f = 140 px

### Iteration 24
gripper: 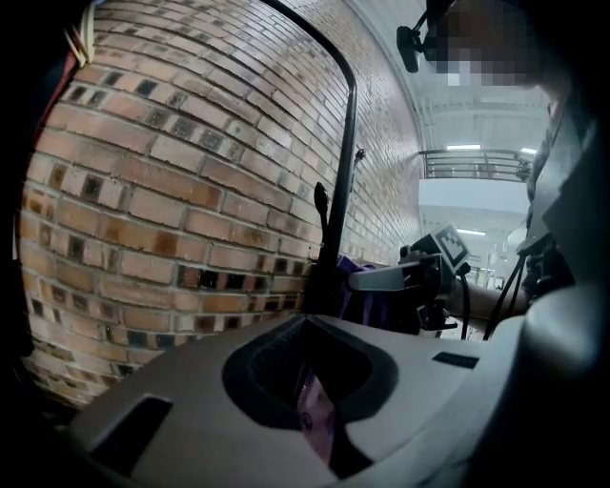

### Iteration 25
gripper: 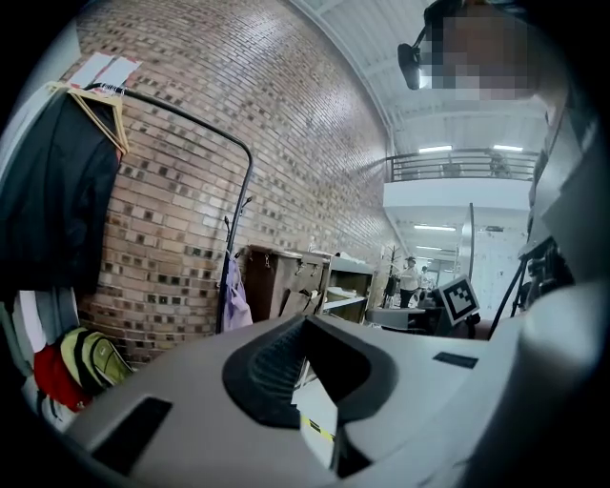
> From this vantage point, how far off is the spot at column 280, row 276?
It's about 0.673 m away.
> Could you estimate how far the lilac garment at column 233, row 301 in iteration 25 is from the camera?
The camera is 0.496 m from the lilac garment at column 233, row 301 in iteration 25.
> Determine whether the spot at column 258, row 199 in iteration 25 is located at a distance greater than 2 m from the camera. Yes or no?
No
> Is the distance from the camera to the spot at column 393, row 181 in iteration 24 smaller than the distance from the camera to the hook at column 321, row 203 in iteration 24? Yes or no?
No
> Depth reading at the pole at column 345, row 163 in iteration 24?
Somewhere near 0.213 m.
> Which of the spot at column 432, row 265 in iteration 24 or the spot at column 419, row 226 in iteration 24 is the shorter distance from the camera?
Should be the spot at column 432, row 265 in iteration 24.
